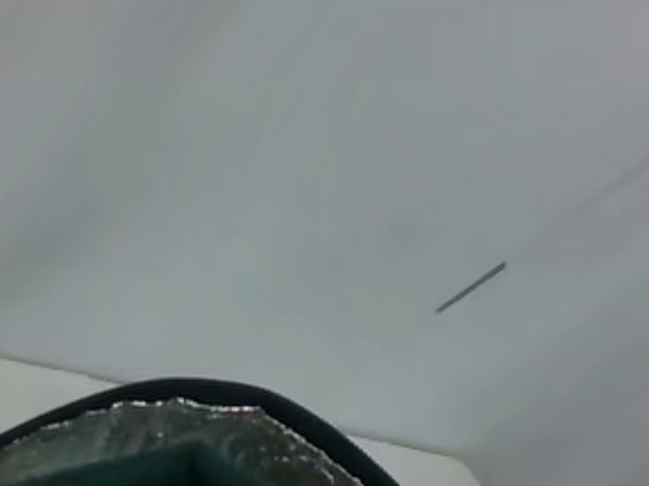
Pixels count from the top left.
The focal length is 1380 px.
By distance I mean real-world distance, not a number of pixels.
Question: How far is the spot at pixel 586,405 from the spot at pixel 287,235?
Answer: ~45.1 cm

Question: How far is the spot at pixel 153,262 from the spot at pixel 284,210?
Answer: ~5.6 cm

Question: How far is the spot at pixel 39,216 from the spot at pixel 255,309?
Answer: ~15.4 cm

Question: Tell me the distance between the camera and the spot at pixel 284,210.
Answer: ~54.2 cm

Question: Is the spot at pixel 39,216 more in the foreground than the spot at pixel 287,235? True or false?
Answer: True

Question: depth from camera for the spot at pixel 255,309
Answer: ~60.4 cm

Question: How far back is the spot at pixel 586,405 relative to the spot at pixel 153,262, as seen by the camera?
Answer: ~42.0 cm

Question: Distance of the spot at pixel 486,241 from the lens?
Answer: ~65.1 cm

